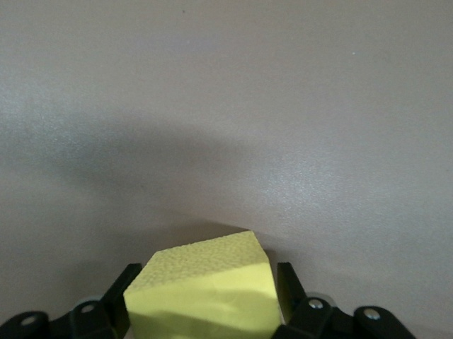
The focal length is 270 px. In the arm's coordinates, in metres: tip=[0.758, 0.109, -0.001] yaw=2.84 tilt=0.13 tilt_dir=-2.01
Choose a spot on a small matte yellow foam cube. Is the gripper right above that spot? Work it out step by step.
Small matte yellow foam cube: pixel (209, 289)
Spot straight below the gripper: (210, 270)
Error right in the picture ≈ 0.002 m
Error up in the picture ≈ 0.013 m, after correcting for the viewing angle (in raw pixels, the point is below the landing spot)
Picture right, in the arm's axes = (cos(yaw), sin(yaw)) = (cos(2.84), sin(2.84)) = (-0.955, 0.297)
Picture up, in the arm's axes = (-sin(yaw), cos(yaw)) = (-0.297, -0.955)
Move = error right * picture right + error up * picture up = 0.002 * (-0.955, 0.297) + 0.013 * (-0.297, -0.955) = (-0.006, -0.012) m
Goal = tip + move = (0.758, 0.109) + (-0.006, -0.012) = (0.752, 0.097) m
Distance to move = sqrt((-0.006)^2 + (-0.012)^2) = 0.013 m
Lined up (within 0.02 m)? 0.013 < 0.02, so yes
